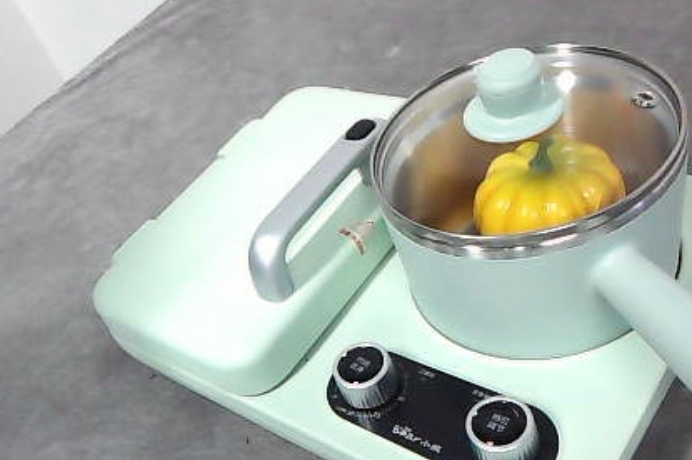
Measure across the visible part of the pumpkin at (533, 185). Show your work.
Actual span ≈ 7.8 cm
Edge pixels: (472, 201), (616, 165)
Apparent span = sqrt((616 - 472)^2 + (201 - 165)^2) = 148 px
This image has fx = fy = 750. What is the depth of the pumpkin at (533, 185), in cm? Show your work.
Distance from the camera = focal length * actual span / apparent span = 750 * 7.8 / 148 = 39.5 cm
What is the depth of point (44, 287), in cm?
67.9
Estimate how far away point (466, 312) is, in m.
0.39
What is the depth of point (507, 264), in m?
0.35
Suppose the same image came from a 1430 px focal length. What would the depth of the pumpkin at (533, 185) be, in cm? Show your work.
Distance from the camera = focal length * actual span / apparent span = 1430 * 7.8 / 148 = 75.4 cm
